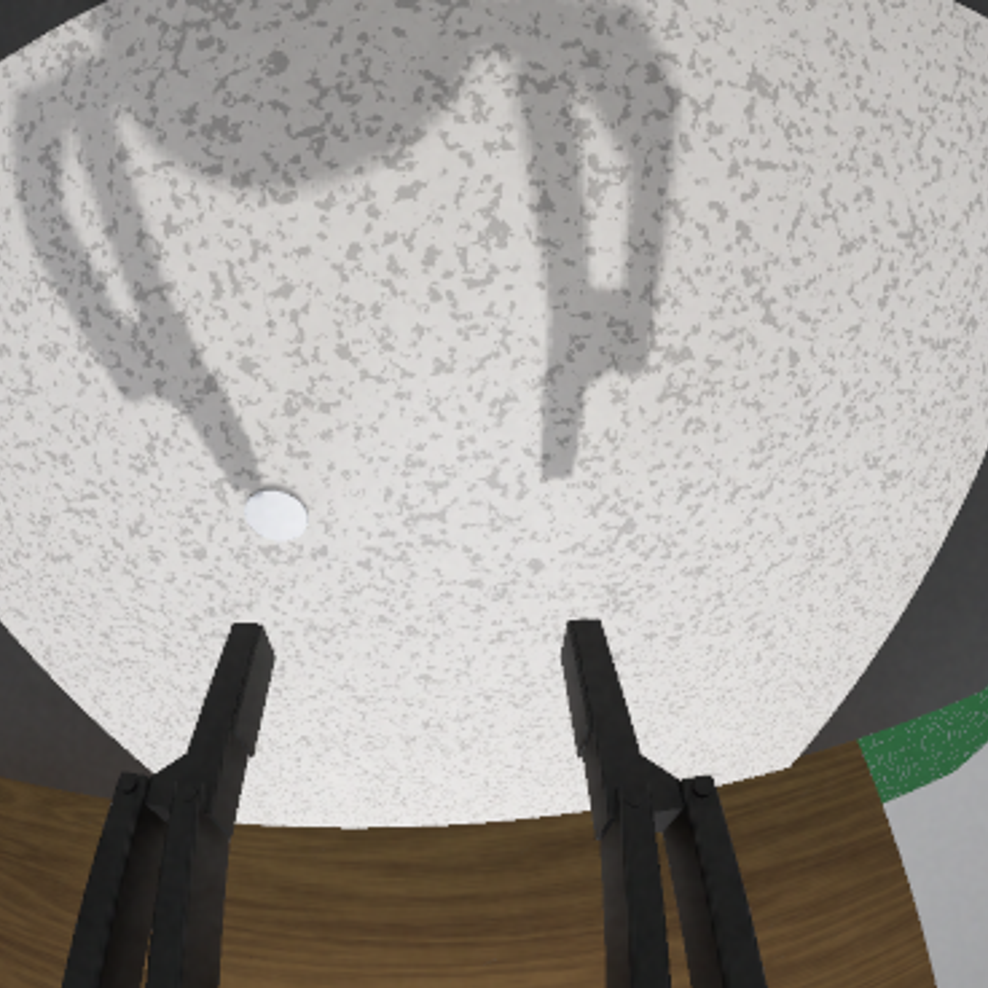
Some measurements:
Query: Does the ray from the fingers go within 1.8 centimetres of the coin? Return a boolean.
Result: False
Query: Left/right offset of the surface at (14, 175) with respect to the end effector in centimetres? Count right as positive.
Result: -10.1
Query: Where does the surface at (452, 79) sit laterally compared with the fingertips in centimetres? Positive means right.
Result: 1.0
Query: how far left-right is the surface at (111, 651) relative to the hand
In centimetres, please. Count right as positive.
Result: -14.3
